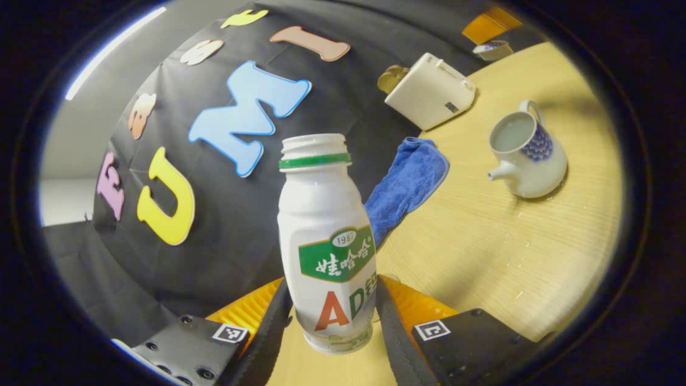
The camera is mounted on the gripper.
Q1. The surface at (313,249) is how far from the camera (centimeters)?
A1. Approx. 8.7 cm

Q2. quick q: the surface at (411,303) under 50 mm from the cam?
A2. No

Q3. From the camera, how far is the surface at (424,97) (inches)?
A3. Approx. 15.6 in

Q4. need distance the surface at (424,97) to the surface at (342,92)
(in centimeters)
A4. Approx. 27.1 cm

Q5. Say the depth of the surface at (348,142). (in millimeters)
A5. Approx. 569 mm

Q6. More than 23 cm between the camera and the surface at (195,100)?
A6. Yes

